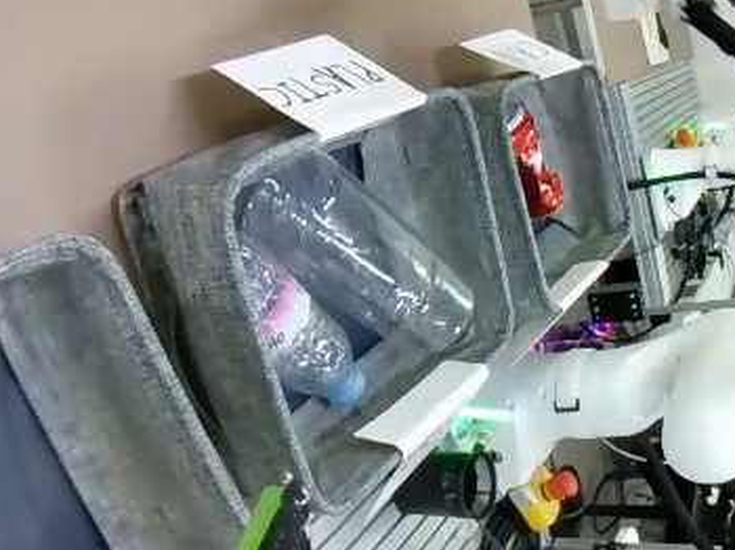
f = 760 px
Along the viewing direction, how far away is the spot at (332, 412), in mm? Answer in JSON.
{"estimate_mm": 576}

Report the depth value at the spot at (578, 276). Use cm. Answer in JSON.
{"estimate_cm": 81.0}

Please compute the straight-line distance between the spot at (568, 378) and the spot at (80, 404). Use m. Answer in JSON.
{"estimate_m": 0.639}

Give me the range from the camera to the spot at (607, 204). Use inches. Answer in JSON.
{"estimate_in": 40.0}

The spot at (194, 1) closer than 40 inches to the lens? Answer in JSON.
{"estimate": true}

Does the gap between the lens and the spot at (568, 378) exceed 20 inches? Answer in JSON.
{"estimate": true}

